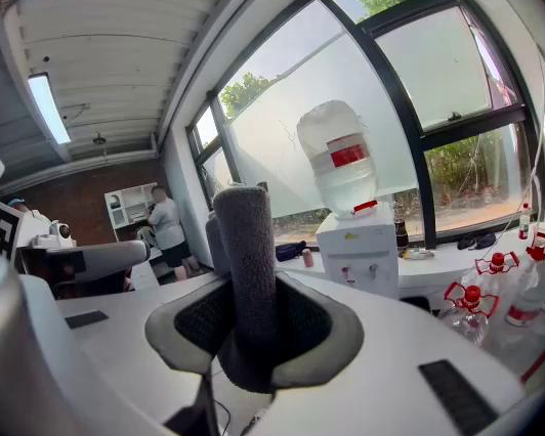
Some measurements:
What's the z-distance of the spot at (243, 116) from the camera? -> About 149.6 centimeters.
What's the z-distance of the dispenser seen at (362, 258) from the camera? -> About 58.0 centimeters.
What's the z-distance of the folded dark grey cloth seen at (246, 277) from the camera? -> About 9.3 centimeters.
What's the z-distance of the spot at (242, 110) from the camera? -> About 147.3 centimeters.
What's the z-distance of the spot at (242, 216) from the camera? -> About 9.4 centimeters.
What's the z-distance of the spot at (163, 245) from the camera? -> About 204.7 centimeters.
